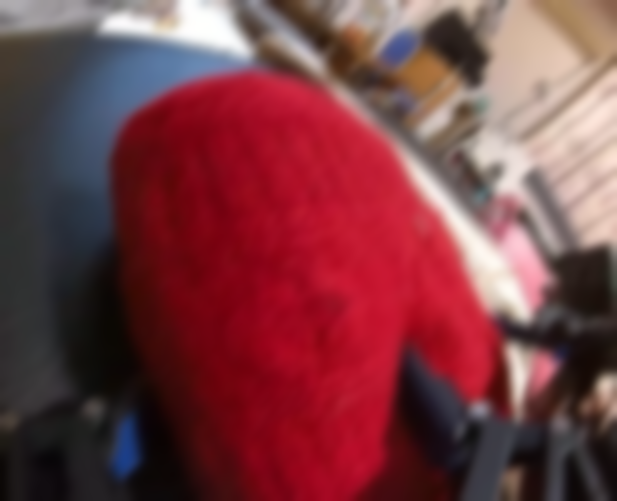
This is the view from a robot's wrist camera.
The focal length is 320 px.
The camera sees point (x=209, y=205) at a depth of 7.4cm.
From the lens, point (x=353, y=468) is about 6.6cm away.
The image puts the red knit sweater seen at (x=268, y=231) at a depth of 7.4cm.
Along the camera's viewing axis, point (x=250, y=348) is 6.7cm out.
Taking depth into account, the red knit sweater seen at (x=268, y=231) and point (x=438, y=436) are 7.0cm apart.
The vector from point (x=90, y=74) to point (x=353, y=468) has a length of 26.6cm.
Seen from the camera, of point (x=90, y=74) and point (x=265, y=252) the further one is point (x=90, y=74).
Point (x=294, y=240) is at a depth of 7.5cm.
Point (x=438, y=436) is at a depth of 6.9cm.
